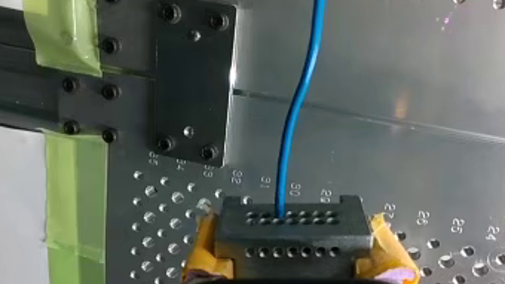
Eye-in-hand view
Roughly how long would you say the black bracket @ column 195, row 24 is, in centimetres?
~9.7 cm
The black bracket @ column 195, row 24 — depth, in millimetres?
~266 mm
